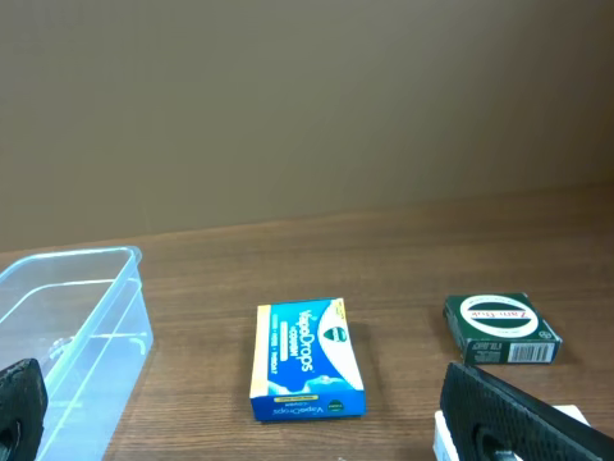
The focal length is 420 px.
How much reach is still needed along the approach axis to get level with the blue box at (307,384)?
0.151 m
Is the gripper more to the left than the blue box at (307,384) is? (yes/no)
yes
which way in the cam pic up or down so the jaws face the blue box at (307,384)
down
